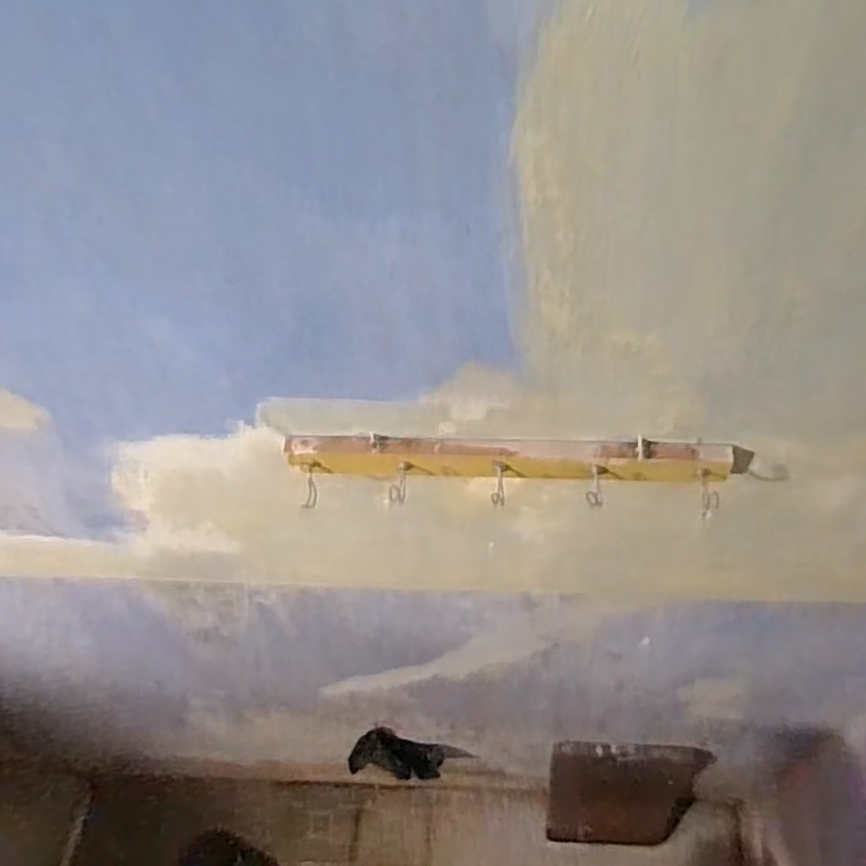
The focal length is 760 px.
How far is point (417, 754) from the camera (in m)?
1.62
